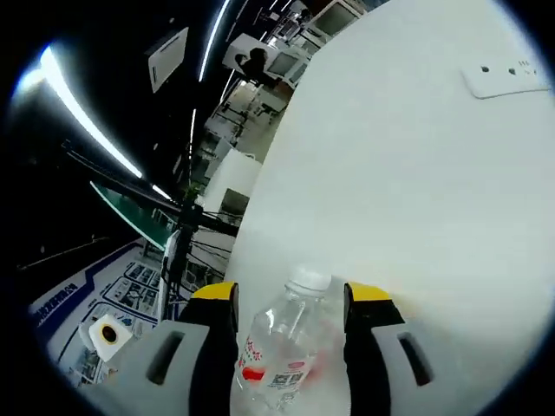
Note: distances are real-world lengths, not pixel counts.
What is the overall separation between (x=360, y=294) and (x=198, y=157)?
17.443ft

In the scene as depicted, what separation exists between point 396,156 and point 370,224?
6.3 centimetres

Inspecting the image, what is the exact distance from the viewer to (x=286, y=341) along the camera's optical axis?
0.332 ft

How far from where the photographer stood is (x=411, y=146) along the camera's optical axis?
0.401ft

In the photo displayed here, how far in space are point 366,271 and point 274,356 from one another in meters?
0.09

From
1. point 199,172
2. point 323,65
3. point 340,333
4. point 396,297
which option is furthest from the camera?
point 199,172

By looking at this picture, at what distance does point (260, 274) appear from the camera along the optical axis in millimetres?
257

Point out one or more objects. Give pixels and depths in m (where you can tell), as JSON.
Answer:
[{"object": "white socket plate", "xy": [506, 80]}, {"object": "bottle", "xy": [286, 347], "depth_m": 0.099}]

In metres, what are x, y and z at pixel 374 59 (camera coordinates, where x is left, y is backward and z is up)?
(-0.143, -0.206, 0.235)

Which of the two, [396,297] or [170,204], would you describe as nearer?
[396,297]

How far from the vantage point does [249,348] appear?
0.351 feet

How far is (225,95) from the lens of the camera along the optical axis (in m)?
4.26

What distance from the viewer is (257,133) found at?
442.4 cm

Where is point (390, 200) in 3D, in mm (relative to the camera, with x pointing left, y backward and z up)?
(-80, -127, 1)

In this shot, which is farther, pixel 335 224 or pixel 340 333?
pixel 335 224

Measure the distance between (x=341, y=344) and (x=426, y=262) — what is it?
3.47 inches

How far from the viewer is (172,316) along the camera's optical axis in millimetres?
1889

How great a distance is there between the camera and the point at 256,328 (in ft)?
0.39
